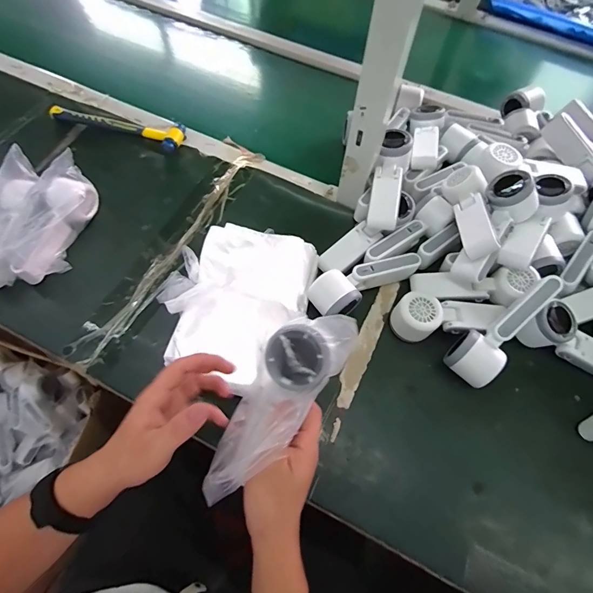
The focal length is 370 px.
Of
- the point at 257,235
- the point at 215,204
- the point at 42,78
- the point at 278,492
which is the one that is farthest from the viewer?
the point at 42,78

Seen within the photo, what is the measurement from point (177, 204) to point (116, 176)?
0.123 meters

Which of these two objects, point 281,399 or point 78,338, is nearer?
point 281,399

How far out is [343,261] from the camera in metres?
0.543

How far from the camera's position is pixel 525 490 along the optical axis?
42.3cm

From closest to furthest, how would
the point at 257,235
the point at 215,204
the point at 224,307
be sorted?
the point at 224,307 → the point at 257,235 → the point at 215,204

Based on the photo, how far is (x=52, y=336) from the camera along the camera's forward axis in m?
0.502

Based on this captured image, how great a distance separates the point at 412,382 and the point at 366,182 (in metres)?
0.291

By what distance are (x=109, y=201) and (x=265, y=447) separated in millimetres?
495

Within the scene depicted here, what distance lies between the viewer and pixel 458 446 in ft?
1.484

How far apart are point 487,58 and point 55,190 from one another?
1242 millimetres

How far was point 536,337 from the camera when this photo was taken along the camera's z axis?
49.3cm

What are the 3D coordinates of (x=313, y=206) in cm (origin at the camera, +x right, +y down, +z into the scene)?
(2.7, -14.2, 58.6)

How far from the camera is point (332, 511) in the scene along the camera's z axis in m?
0.424

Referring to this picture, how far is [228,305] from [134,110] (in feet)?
1.609

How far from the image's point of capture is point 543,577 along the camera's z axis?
0.408 m

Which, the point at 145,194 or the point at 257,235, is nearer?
the point at 257,235

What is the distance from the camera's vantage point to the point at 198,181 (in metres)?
0.632

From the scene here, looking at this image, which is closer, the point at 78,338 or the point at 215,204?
the point at 78,338

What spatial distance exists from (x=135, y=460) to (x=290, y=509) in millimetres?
138

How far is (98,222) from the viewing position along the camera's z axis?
591mm

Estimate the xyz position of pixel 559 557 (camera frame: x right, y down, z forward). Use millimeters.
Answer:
(289, 288, 411)

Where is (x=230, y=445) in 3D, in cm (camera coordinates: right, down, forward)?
(-6.0, 13.7, 34.3)
